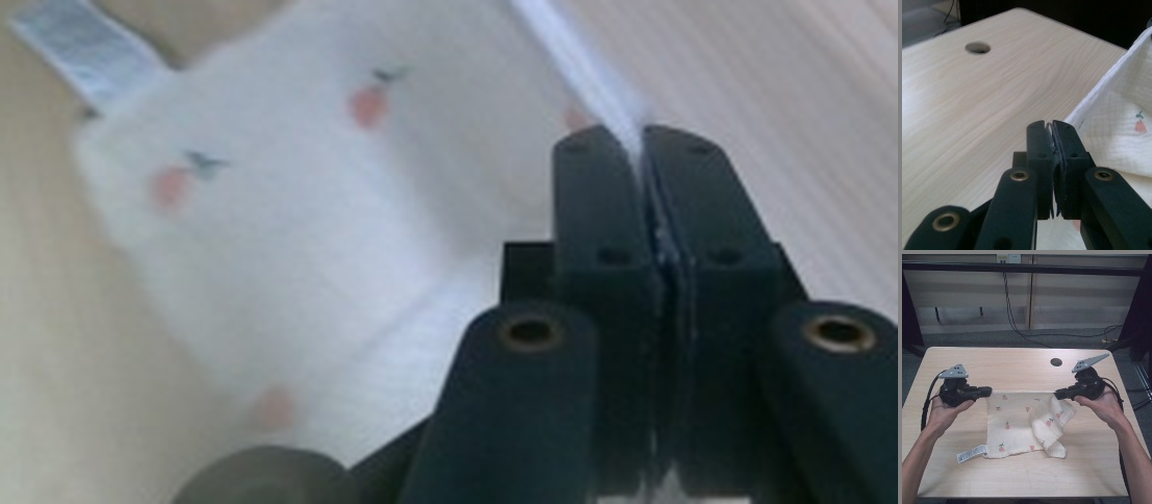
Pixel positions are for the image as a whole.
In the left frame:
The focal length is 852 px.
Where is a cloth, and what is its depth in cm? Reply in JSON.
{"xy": [321, 162], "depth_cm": 28.8}
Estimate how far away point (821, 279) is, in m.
0.246
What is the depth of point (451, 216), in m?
0.270
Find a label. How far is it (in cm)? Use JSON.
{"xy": [87, 48], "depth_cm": 33.7}
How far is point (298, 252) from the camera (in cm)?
27.4
